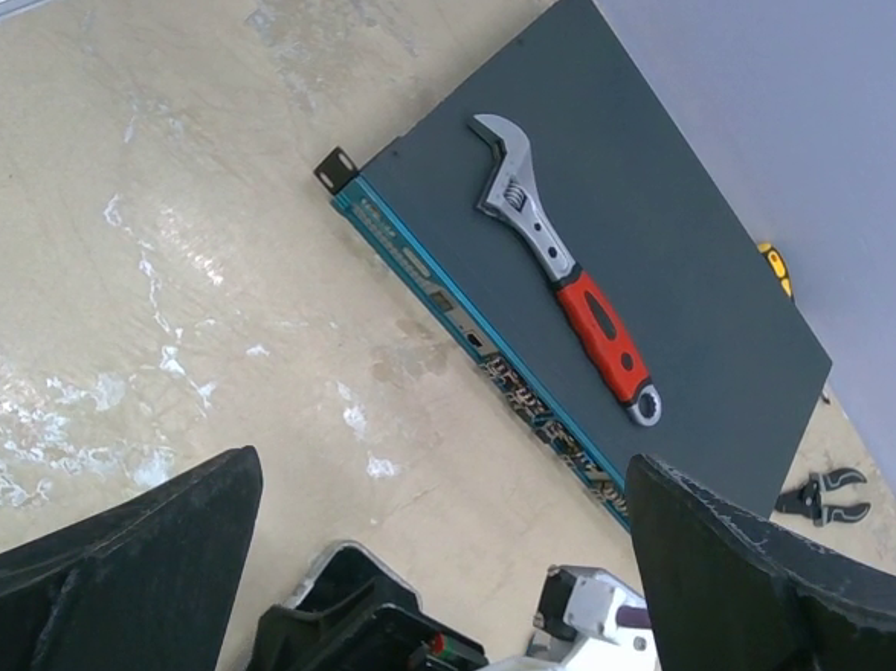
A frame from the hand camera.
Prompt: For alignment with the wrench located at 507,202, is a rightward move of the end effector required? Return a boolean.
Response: True

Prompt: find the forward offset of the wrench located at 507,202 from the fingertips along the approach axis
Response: Counting only the direction the gripper points, the wrench located at 507,202 is ahead of the jaw tips by 11.5 inches.

